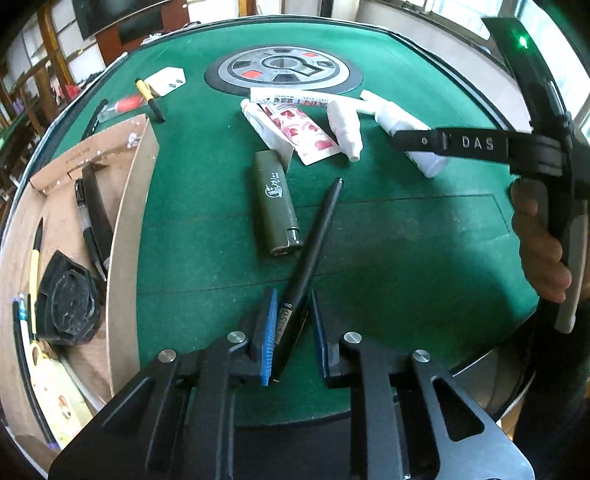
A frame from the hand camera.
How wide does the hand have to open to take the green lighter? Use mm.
19 mm
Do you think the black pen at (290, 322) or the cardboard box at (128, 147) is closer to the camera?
the black pen
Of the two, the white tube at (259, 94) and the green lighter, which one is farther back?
the white tube
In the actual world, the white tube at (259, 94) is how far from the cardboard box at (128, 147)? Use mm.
129 mm
